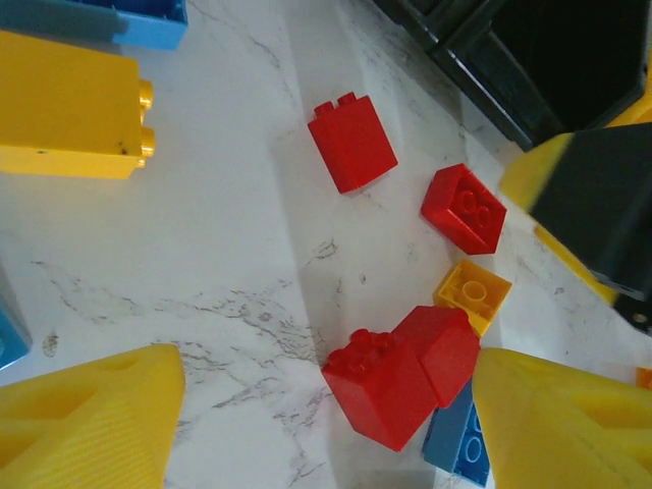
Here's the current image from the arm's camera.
If your eyes travel up the frame, which of the blue lego at (453,445) or the yellow lego at (75,102) is the final one they meet?
The yellow lego
If the camera may only move in a straight line, which of the blue lego at (453,445) or the yellow lego at (75,102) is the longer trip to bump?
The blue lego
Suppose the yellow lego at (75,102) were carried across to the other side of the gripper. Would the gripper then be to the left of it, as the camera sees it?
Yes
Which way should the wrist shift in the image, right or left, to go from hovering above the blue lego at (453,445) to hovering above the yellow lego at (75,102)?
Left
